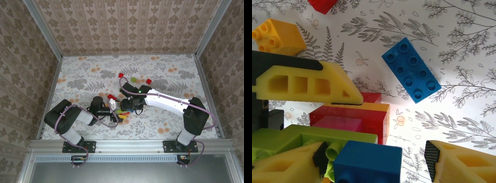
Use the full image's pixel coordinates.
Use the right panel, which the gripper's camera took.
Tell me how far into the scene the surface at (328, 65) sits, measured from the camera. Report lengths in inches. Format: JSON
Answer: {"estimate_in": 3.6}
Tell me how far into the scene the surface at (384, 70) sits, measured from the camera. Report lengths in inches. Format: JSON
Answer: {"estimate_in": 7.0}
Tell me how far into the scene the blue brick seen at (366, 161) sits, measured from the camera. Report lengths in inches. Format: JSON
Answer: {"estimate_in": 2.7}
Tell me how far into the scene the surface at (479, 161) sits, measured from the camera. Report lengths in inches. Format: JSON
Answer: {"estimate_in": 2.6}
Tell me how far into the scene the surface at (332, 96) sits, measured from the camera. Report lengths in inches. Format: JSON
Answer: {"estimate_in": 3.7}
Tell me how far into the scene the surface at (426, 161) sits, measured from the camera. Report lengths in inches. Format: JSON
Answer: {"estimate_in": 3.6}
